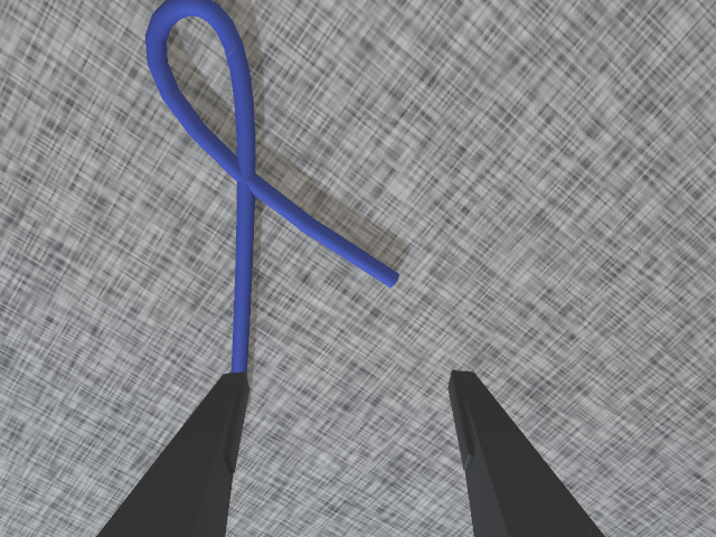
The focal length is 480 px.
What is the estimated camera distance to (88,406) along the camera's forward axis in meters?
0.203

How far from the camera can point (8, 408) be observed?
20.3 centimetres

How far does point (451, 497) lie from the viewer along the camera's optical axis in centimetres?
22.4

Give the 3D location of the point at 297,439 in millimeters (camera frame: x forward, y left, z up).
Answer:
(211, 27, -75)

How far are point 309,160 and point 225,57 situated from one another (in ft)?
0.139

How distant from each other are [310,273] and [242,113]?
62mm

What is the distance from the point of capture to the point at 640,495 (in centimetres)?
22.6

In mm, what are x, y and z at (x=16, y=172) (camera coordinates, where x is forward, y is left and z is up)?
(169, 121, 34)

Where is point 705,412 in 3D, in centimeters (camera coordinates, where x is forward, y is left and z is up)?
(21.0, -15.1, -6.3)

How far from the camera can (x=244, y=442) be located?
8.31 inches

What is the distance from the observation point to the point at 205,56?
0.515 ft

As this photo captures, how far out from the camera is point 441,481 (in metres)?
0.221

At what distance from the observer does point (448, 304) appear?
0.622 ft

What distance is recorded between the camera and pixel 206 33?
0.507ft

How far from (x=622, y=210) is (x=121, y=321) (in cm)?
19.6

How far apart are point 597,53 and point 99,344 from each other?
0.697ft
